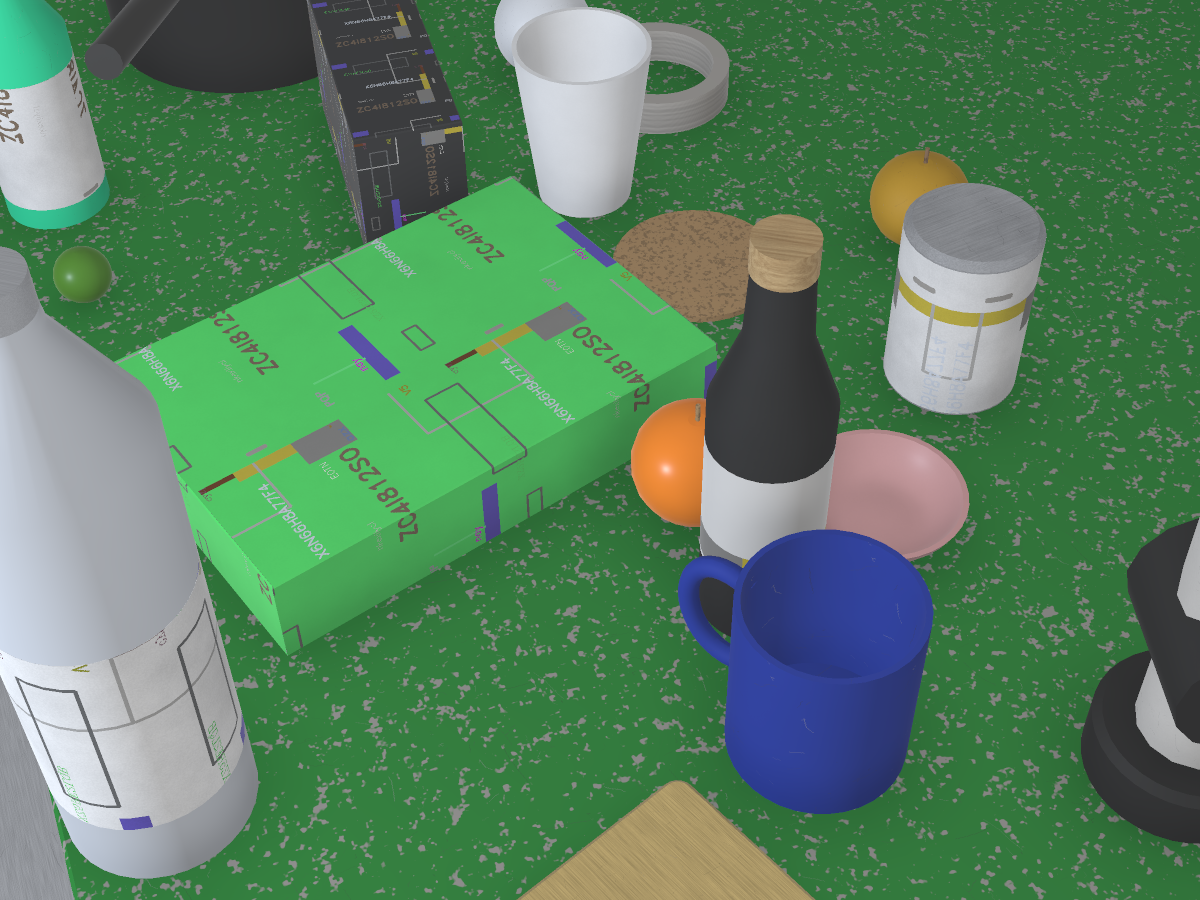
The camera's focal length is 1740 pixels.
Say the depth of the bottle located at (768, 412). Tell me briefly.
Relative to the camera, the bottle located at (768, 412) sits at a depth of 75.0cm.
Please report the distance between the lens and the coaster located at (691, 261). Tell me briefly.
From the viewpoint of this photo, the coaster located at (691, 261) is 105.4cm away.
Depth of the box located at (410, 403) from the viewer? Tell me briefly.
The distance between the lens and the box located at (410, 403) is 90.2cm.
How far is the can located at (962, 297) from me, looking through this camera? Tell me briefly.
Measured from the camera, the can located at (962, 297) is 89.9cm away.
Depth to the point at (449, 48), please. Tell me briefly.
The depth of the point at (449, 48) is 122.6cm.
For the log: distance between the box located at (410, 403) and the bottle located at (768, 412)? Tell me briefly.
The distance from the box located at (410, 403) to the bottle located at (768, 412) is 22.9cm.
